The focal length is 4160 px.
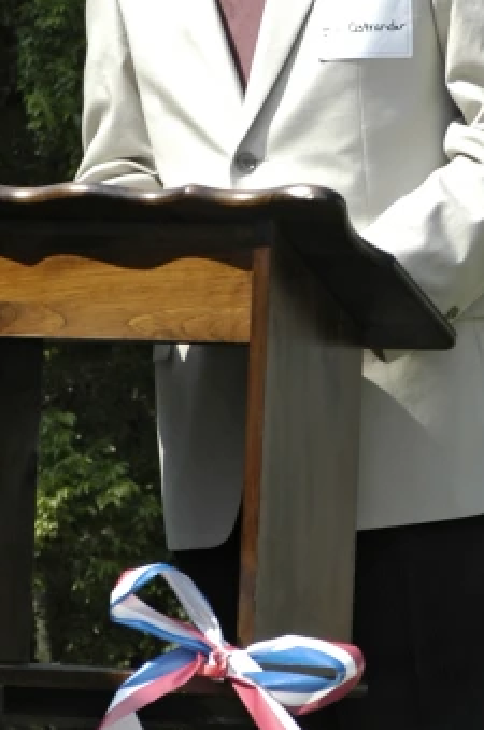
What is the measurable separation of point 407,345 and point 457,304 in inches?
2.7

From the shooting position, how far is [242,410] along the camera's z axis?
14.7 ft

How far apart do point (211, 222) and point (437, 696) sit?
29.6 inches

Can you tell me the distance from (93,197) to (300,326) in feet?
0.82

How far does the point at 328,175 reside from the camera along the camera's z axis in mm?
4579

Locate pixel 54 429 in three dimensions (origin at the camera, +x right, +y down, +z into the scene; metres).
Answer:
(-1.31, 0.45, 29.20)

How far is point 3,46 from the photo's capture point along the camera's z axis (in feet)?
100

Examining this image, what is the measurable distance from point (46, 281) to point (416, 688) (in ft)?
2.28

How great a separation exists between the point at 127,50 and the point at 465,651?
96 centimetres

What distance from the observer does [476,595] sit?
4.51 m

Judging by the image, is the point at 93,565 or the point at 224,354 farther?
the point at 93,565

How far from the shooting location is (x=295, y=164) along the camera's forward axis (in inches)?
181

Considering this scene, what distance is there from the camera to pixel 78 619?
105 feet

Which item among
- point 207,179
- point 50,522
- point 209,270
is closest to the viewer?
point 209,270

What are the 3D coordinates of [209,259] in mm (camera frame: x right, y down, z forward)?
(-30, -99, 3909)

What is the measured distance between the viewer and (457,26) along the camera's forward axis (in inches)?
178

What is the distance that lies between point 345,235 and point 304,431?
28 centimetres

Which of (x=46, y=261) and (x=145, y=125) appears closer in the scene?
(x=46, y=261)

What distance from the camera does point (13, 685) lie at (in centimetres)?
406

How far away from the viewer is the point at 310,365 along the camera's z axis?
4046mm

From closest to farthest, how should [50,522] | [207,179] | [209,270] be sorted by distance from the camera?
[209,270] < [207,179] < [50,522]

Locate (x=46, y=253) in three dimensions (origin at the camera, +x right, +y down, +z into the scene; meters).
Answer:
(-0.19, -0.11, 4.01)

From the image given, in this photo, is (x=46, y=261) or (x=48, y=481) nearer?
(x=46, y=261)
